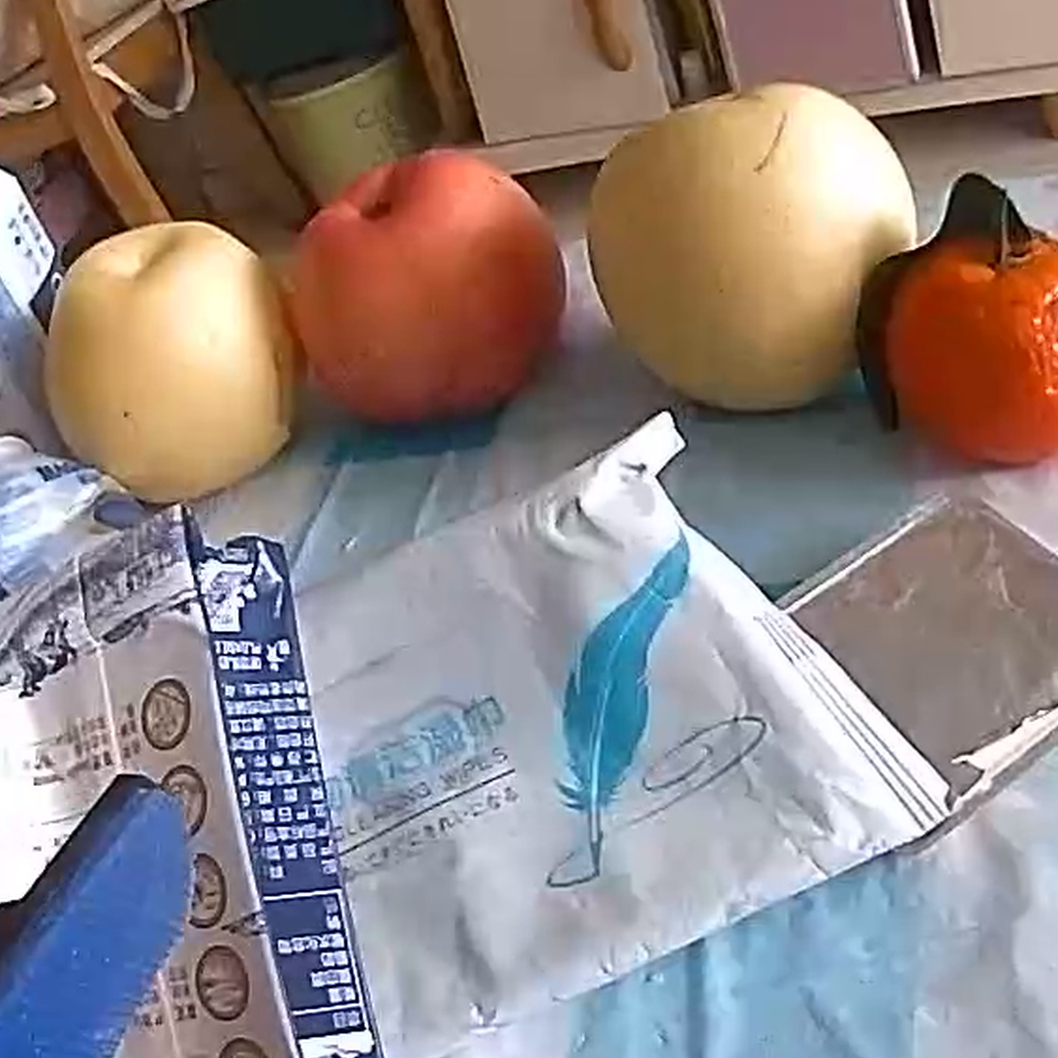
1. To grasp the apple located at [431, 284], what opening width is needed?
0.075 metres
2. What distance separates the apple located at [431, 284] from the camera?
0.291 metres
